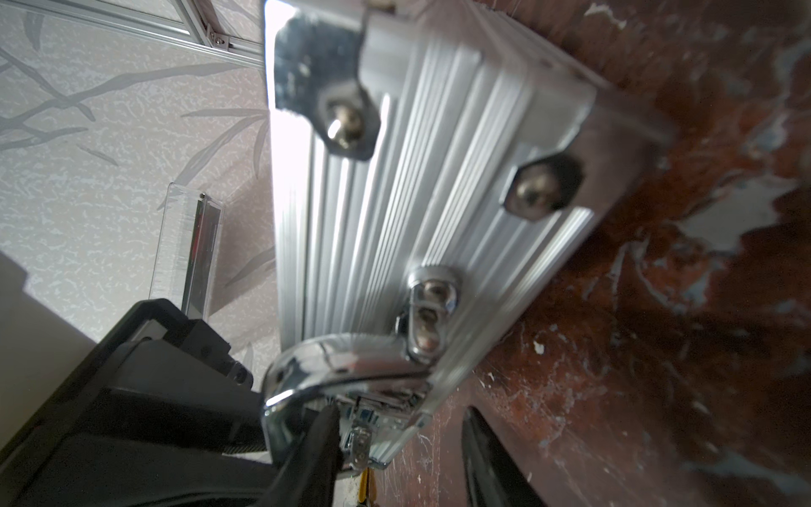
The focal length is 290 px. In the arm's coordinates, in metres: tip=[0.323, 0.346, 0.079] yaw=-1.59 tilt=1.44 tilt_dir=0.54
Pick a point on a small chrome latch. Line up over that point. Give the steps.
Small chrome latch: pixel (357, 443)
Where the gripper would land: (573, 421)
Gap right in the image ~ -0.024 m
Gap up in the image ~ -0.007 m
Image right, in the arm's axes = (cos(yaw), sin(yaw)) = (cos(-1.59), sin(-1.59)) = (-0.019, -1.000)
Image up, in the arm's axes = (-sin(yaw), cos(yaw)) = (1.000, -0.019)
Move = gap right * image right + gap up * image up = -0.024 * (-0.019, -1.000) + (-0.007) * (1.000, -0.019) = (-0.007, 0.024) m
Target = tip + move = (0.323, 0.346) + (-0.007, 0.024) = (0.316, 0.370) m
Distance to move = sqrt((-0.007)**2 + 0.024**2) = 0.025 m
Lined up before the move (within 0.02 m)? 0.025 >= 0.02, so no
